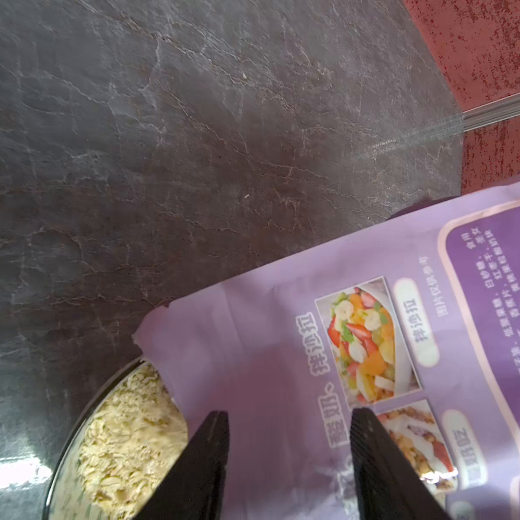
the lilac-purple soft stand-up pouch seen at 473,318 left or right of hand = right
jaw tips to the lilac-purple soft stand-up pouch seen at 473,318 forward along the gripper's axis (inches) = 0.8
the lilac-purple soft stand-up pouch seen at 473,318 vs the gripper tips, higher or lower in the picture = higher
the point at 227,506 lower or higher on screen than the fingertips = lower
